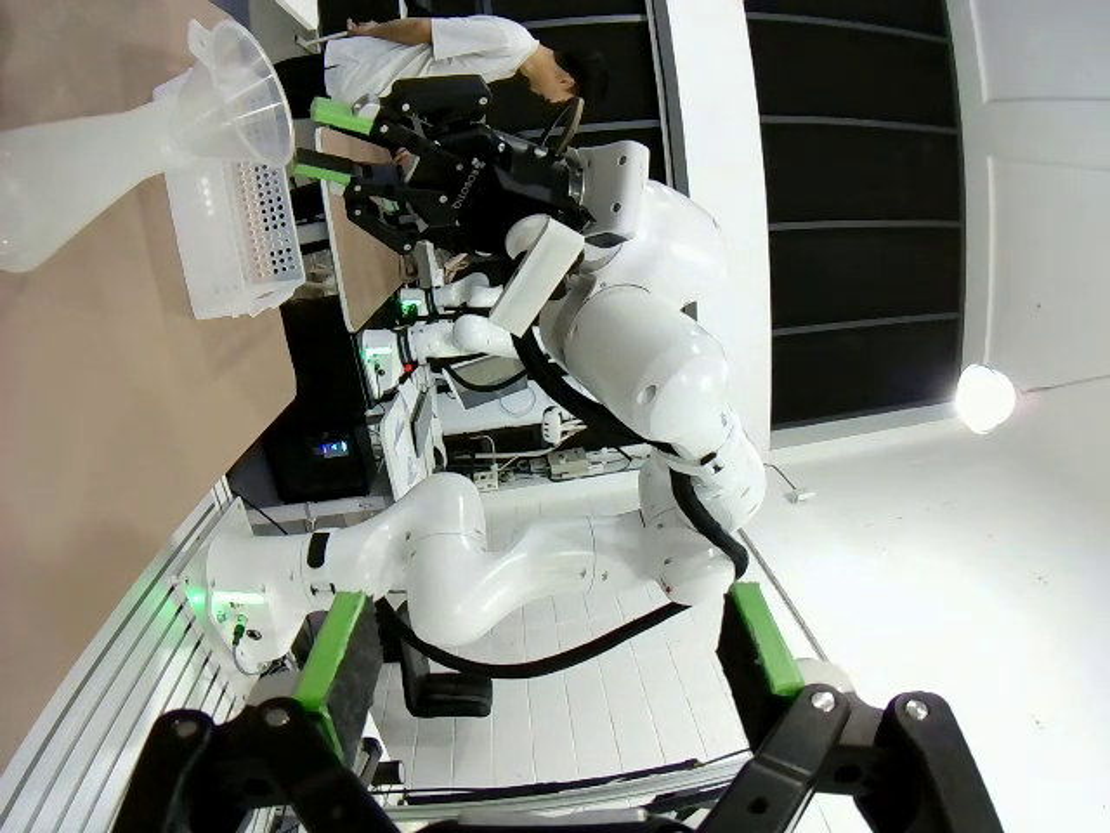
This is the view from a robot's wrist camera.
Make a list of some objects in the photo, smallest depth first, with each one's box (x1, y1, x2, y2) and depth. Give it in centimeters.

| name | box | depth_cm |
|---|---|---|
| white plastic basket | [165, 160, 305, 319] | 59.6 |
| round ceiling light | [954, 364, 1016, 434] | 255.8 |

